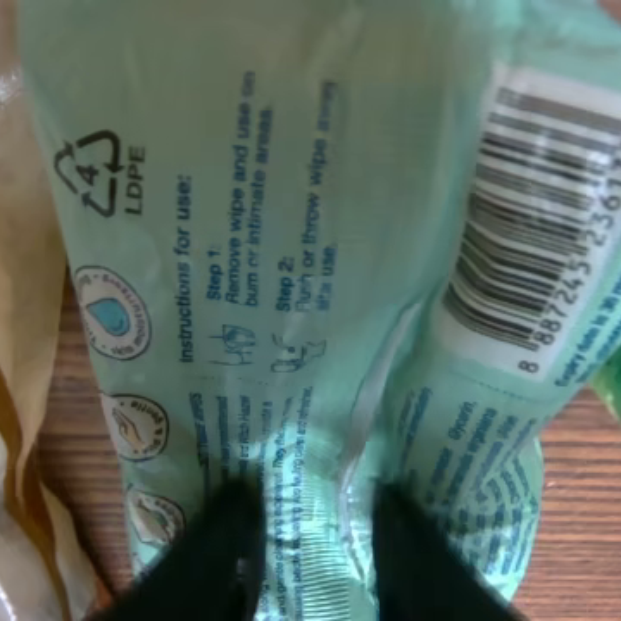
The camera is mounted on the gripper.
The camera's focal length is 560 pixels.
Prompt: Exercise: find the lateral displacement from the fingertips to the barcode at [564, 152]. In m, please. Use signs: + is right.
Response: 0.028

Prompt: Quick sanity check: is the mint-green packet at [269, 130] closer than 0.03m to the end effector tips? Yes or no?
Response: No

